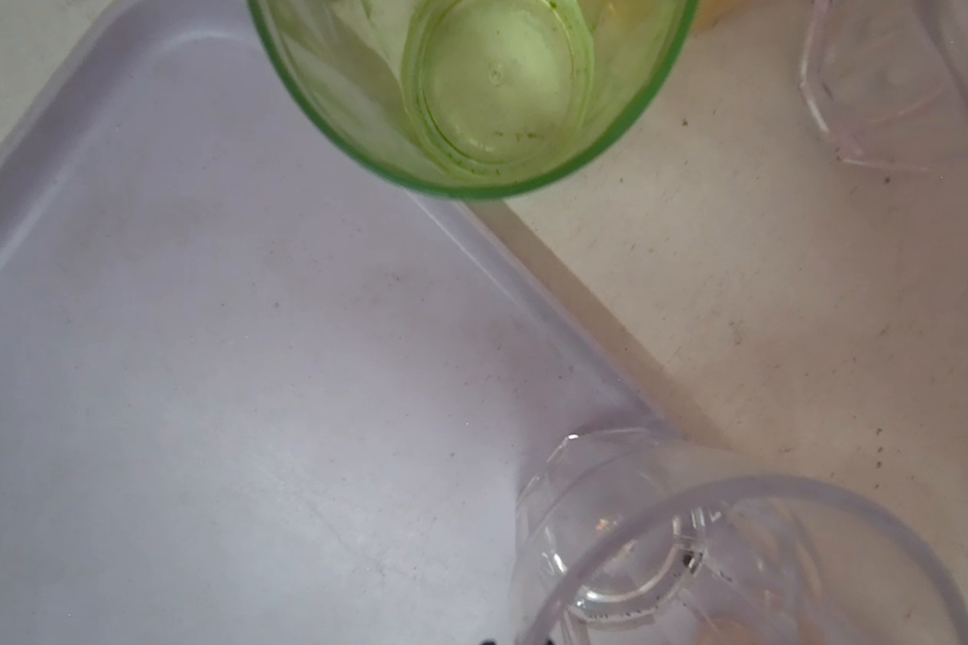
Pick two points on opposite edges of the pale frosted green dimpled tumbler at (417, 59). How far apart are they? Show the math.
True size ≈ 6.5 cm
Edges: (272, 59), (675, 59)
Size in the image = 675 - 272 = 403 px
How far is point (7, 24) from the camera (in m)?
0.15
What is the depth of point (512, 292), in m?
0.17
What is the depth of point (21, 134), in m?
0.15
